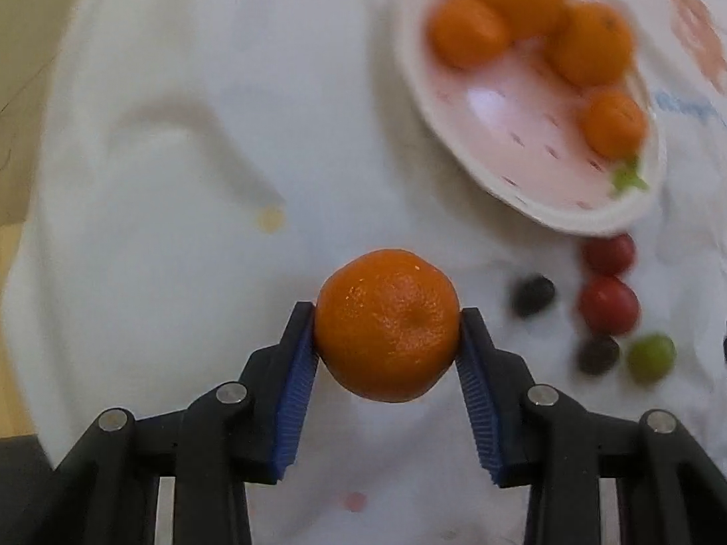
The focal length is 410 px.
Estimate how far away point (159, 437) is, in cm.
6.4
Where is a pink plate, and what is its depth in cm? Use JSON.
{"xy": [522, 180], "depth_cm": 21.6}
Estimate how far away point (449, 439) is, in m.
0.168
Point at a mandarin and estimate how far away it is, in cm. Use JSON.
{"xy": [386, 333], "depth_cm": 9.8}
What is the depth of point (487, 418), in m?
0.077
